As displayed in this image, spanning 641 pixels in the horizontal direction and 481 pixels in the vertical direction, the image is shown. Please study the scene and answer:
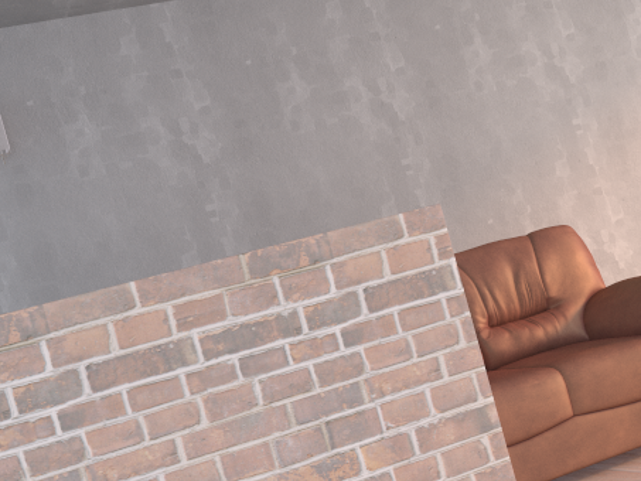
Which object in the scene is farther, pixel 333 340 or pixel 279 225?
pixel 279 225

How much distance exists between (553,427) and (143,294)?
271 cm

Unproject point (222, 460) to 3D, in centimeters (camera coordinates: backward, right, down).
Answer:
(-223, -17, 39)

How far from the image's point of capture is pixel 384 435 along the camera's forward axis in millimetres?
2334

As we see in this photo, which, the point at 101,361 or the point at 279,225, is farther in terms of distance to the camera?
the point at 279,225

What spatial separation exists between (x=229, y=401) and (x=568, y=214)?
15.5 ft

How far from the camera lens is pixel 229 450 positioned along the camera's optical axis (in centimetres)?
224

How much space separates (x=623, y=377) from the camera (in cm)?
468

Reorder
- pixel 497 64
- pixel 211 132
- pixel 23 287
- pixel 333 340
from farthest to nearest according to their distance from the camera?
pixel 497 64 > pixel 211 132 > pixel 23 287 > pixel 333 340

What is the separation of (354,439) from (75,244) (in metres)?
3.74

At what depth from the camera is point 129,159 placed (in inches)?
236

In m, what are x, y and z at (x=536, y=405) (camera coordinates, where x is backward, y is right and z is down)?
(-4.55, 0.80, 0.61)

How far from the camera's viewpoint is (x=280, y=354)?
2.29 m

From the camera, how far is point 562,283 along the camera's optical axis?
5.46 metres

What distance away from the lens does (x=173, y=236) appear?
19.7 ft

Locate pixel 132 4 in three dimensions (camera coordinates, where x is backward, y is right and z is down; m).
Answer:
(-6.04, -0.87, -1.09)

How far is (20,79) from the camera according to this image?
19.3ft

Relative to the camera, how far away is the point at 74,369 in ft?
7.13

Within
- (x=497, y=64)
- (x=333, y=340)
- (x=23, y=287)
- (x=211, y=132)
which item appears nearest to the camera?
(x=333, y=340)

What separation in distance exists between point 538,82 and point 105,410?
4959 millimetres

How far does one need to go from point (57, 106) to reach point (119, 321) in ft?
12.7

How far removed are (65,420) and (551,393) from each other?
2752 mm

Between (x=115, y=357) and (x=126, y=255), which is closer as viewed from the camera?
(x=115, y=357)
